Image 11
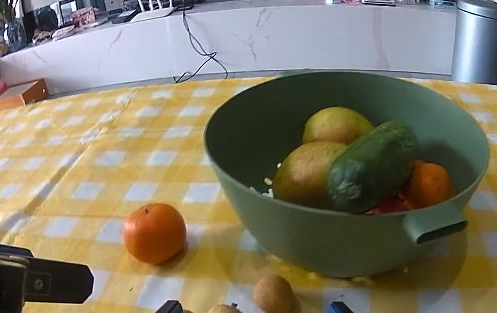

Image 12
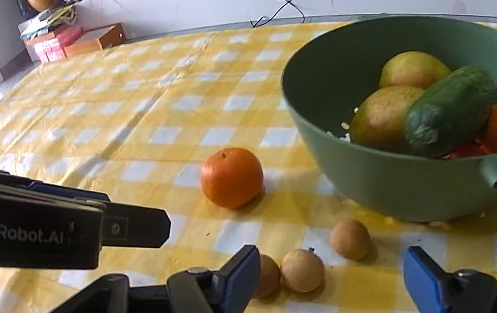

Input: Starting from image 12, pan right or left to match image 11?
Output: Right.
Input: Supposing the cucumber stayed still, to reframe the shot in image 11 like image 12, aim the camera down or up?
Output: Down.
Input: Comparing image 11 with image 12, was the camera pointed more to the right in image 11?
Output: Yes.
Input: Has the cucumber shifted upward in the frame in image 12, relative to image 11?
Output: Yes.
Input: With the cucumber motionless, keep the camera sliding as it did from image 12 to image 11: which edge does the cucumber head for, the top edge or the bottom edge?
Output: The bottom edge.
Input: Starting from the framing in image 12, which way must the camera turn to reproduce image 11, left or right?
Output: Right.
